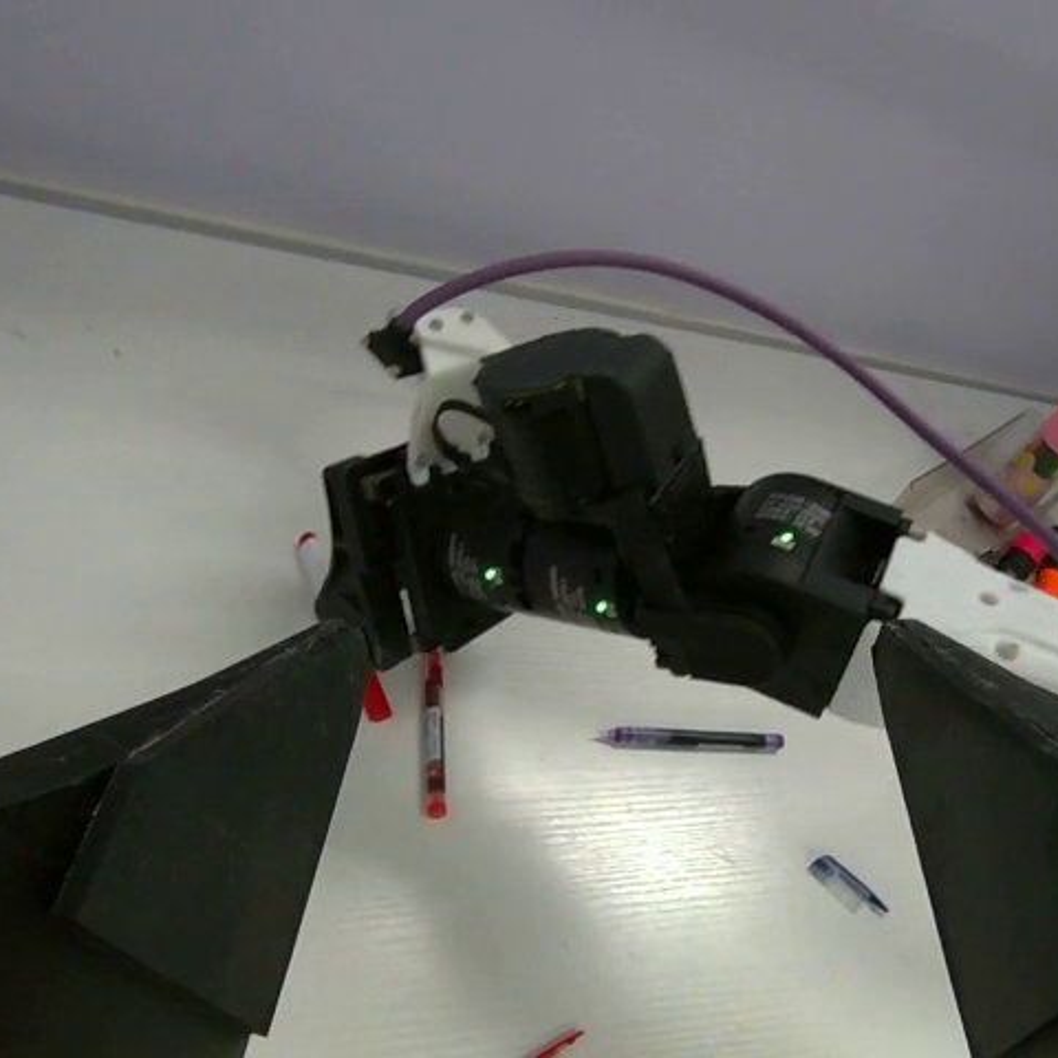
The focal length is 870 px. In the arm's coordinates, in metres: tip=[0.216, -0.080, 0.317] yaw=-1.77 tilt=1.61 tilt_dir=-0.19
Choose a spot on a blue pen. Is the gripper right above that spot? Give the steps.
Blue pen: at (825, 869)
Going straight down, the gripper lands at: (380, 1031)
Offset right in the image ≈ 0.231 m
Offset up in the image ≈ 0.100 m
Image right, in the arm's axes = (cos(yaw), sin(yaw)) = (cos(-1.77), sin(-1.77)) = (-0.198, -0.980)
Image up, in the arm's axes = (-sin(yaw), cos(yaw)) = (0.980, -0.198)
Move = offset right × image right + offset up × image up = 0.231 × (-0.198, -0.980) + 0.100 × (0.980, -0.198) = (0.052, -0.246) m
New position = tip + move = (0.216, -0.080) + (0.052, -0.246) = (0.268, -0.326) m
Length of the move = √(0.052² + (-0.246)²) = 0.251 m
Lined up (within 0.02 m)? 0.251 ≥ 0.02, so no
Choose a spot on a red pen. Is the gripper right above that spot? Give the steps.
Red pen: at (433, 739)
Going straight down, the gripper lands at: (380, 1031)
Offset right in the image ≈ -0.001 m
Offset up in the image ≈ 0.135 m
Image right, in the arm's axes = (cos(yaw), sin(yaw)) = (cos(-1.77), sin(-1.77)) = (-0.198, -0.980)
Image up, in the arm's axes = (-sin(yaw), cos(yaw)) = (0.980, -0.198)
Move = offset right × image right + offset up × image up = -0.001 × (-0.198, -0.980) + 0.135 × (0.980, -0.198) = (0.132, -0.026) m
New position = tip + move = (0.216, -0.080) + (0.132, -0.026) = (0.348, -0.106) m
Length of the move = √(0.132² + (-0.026)²) = 0.135 m
Lined up (within 0.02 m)? 0.135 ≥ 0.02, so no
